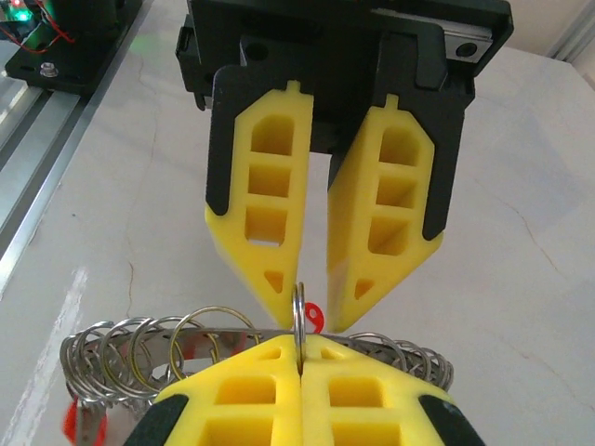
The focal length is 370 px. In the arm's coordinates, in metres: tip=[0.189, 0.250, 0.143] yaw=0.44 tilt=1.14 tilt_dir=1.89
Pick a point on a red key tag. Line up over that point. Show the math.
Red key tag: pixel (315, 317)
Where the gripper would land: (234, 430)
Error right in the picture ≈ 0.047 m
Error up in the picture ≈ 0.069 m
Picture right, in the arm's axes = (cos(yaw), sin(yaw)) = (cos(0.44), sin(0.44)) = (0.905, 0.426)
Picture up, in the arm's axes = (-sin(yaw), cos(yaw)) = (-0.426, 0.905)
Move = error right × picture right + error up × picture up = 0.047 × (0.905, 0.426) + 0.069 × (-0.426, 0.905) = (0.013, 0.082) m
New position = tip + move = (0.189, 0.250) + (0.013, 0.082) = (0.202, 0.332) m
Length of the move = √(0.013² + 0.082²) = 0.083 m
Lined up already (within 0.02 m)? 0.083 ≥ 0.02, so no
